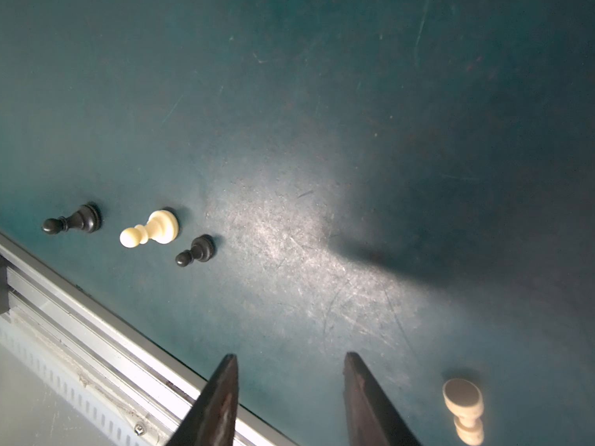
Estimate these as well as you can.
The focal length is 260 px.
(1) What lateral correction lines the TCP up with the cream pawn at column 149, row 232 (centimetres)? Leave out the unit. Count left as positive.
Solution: 8.6
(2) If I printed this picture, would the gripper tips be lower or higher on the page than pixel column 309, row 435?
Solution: higher
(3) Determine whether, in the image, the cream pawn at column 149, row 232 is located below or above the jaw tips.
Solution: above
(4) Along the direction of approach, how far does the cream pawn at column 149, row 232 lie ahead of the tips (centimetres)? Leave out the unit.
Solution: 8.5
